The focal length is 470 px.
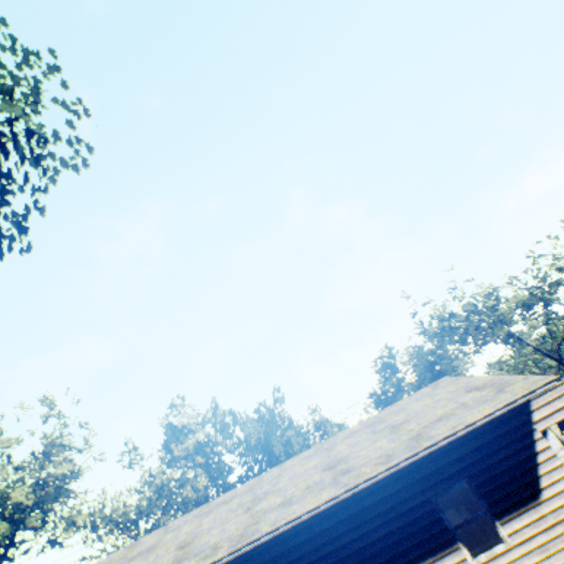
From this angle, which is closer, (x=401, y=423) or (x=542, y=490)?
(x=542, y=490)

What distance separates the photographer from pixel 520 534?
10516 mm

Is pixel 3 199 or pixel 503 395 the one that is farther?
pixel 503 395

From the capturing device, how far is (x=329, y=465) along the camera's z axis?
42.8 ft

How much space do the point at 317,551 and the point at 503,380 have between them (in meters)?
6.62

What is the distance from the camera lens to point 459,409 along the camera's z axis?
39.6ft

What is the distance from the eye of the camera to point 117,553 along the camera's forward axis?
15.6 metres

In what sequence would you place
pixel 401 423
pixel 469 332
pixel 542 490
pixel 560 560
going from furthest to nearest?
pixel 469 332
pixel 401 423
pixel 542 490
pixel 560 560

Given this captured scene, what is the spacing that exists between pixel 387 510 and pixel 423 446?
6.38 feet

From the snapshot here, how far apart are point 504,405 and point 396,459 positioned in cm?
271

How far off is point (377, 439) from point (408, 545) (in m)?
3.10

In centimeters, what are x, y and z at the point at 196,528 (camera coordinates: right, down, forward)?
(-260, 747, 1348)

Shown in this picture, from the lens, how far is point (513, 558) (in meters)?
10.3

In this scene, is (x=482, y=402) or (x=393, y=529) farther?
(x=482, y=402)

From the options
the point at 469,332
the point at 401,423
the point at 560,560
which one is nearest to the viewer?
the point at 560,560

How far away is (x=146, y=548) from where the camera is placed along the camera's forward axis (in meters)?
14.1

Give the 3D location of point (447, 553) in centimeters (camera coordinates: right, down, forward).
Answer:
(374, 622, 1049)

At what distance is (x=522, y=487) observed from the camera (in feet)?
36.0

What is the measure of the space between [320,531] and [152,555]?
17.5 ft

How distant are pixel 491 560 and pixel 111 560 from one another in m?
11.8

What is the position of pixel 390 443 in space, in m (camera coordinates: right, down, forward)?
(2.81, 4.28, 12.14)

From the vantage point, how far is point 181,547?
1218 cm

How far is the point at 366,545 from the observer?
10743 millimetres
